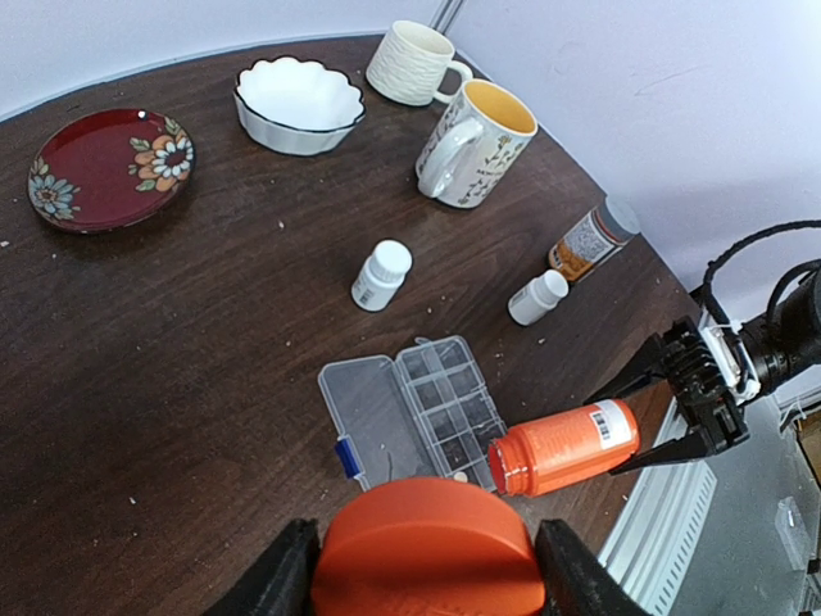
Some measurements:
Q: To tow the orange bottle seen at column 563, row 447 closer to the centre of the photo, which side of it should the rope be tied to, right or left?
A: left
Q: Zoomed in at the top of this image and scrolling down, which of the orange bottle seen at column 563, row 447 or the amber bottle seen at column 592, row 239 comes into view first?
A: the amber bottle
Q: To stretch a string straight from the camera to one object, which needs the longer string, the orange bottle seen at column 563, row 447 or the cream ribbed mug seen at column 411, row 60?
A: the cream ribbed mug
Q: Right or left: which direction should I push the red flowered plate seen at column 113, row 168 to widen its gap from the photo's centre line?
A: left
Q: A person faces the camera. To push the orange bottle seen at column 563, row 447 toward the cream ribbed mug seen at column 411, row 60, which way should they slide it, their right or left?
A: right
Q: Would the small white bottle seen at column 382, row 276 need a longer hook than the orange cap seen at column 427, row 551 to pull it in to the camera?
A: yes
